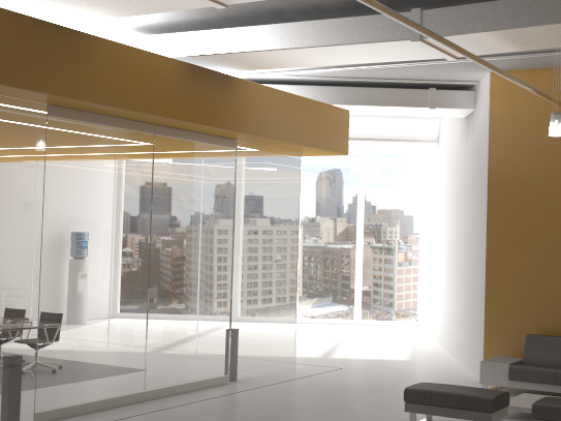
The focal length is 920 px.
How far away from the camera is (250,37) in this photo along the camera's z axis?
10.2 metres

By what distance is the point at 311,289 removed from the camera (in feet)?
70.0

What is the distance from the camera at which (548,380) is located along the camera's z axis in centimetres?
1157

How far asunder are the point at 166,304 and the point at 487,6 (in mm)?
5235

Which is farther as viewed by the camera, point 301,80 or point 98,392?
point 301,80

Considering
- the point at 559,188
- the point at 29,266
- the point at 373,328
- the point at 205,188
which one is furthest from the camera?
the point at 373,328

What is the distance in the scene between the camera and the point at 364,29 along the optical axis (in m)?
9.48

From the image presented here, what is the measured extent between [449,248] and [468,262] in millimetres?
2030

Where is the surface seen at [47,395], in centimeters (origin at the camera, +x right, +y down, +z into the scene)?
(-242, 192, 963)

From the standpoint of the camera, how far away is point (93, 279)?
10.2m

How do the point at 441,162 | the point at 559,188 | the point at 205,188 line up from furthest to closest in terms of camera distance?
the point at 441,162
the point at 559,188
the point at 205,188

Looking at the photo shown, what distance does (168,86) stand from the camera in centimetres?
1045

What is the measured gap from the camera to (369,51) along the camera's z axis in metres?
9.85

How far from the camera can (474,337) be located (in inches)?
547

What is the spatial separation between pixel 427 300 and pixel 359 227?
259 cm

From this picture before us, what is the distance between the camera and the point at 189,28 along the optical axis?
11.3 m

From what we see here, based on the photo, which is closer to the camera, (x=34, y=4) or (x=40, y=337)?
(x=34, y=4)

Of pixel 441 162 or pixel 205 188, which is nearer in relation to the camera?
pixel 205 188

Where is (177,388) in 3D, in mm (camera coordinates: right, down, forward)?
(-1276, 2203, 11447)

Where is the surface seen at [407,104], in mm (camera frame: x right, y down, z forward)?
(2021, -1674, 14467)

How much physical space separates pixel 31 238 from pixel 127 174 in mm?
1602

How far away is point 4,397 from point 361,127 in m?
12.8

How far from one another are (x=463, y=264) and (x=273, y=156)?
13.2ft
